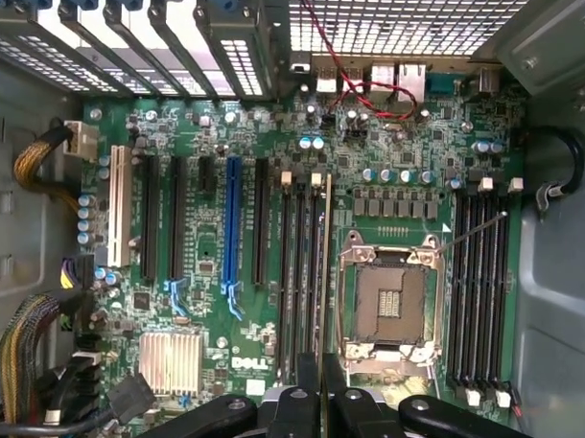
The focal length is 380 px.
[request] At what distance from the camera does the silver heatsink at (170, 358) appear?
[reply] 271 millimeters.
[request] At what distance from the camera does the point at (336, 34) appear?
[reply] 212 millimeters.
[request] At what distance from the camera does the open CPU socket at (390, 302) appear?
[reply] 273 millimeters.
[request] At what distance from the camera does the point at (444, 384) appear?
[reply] 273 millimeters.
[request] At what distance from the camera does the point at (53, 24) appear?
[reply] 175 millimeters.
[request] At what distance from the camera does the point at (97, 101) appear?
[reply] 278 millimeters.
